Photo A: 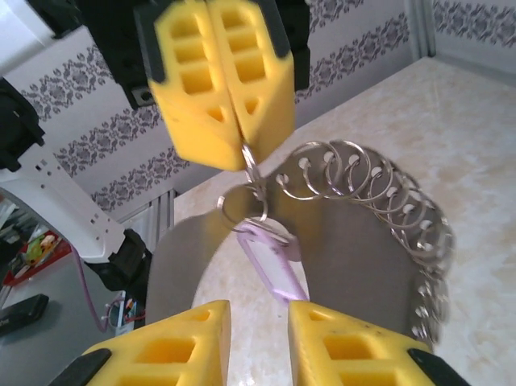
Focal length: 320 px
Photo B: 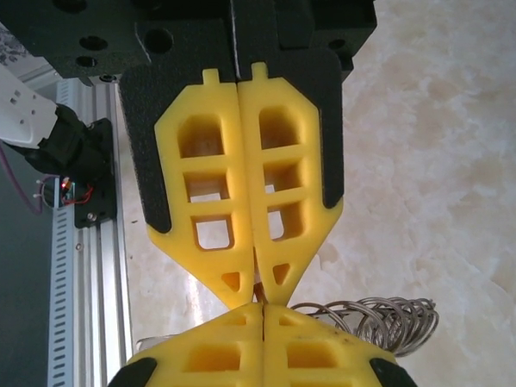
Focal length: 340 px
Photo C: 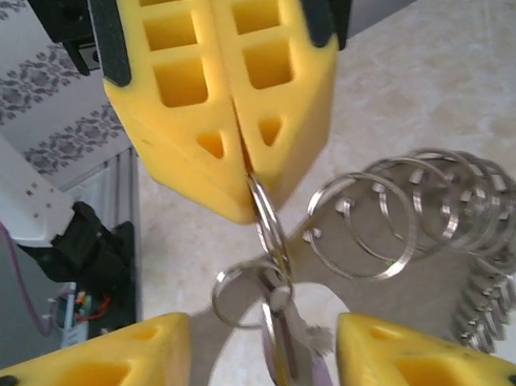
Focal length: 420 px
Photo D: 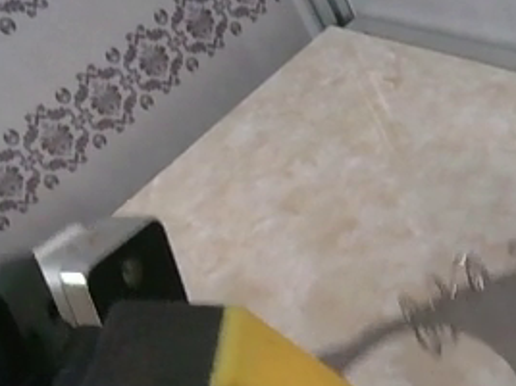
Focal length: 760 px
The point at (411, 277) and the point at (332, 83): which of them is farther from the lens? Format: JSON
{"estimate": "point at (332, 83)"}

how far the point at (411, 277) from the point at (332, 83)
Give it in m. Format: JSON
{"estimate_m": 0.272}

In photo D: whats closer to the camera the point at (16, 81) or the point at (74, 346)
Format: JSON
{"estimate": "point at (74, 346)"}

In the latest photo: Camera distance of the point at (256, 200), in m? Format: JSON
{"estimate_m": 0.627}

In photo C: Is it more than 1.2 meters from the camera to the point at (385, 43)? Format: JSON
{"estimate": false}

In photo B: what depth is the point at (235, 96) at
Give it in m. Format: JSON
{"estimate_m": 0.081}

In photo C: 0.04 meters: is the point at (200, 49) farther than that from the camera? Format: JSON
{"estimate": true}

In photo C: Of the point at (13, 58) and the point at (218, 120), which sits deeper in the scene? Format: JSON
{"estimate": "point at (13, 58)"}

